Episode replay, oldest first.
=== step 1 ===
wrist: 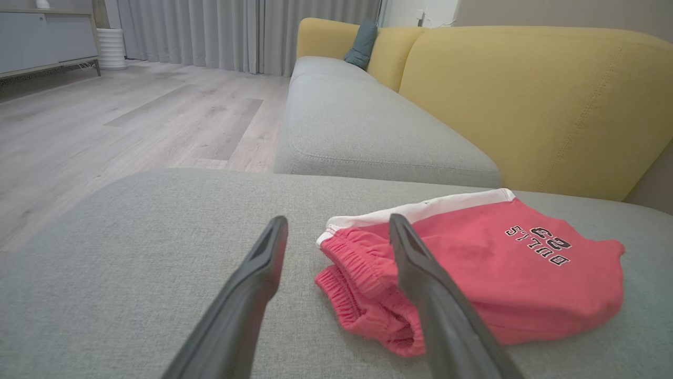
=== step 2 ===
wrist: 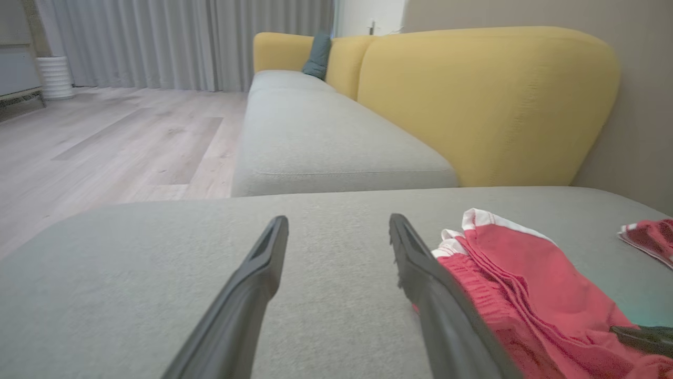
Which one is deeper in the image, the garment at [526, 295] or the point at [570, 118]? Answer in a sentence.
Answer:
It would be the point at [570, 118].
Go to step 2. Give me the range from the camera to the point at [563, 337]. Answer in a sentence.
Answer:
Its depth is about 169 mm.
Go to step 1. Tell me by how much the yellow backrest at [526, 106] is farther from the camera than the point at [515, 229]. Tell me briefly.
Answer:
by 357 mm
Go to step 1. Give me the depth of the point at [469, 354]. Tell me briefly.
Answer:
54 mm or so.
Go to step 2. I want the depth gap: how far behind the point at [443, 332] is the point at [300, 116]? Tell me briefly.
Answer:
About 779 mm further away.
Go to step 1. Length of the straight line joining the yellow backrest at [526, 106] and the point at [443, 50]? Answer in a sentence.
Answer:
I'd say 577 mm.
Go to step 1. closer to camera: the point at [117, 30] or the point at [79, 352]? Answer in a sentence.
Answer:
It looks like the point at [79, 352] is nearer.
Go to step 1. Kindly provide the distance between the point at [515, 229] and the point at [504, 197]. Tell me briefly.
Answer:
Estimated: 78 mm.
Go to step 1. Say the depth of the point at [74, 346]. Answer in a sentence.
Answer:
I'd estimate 153 mm.
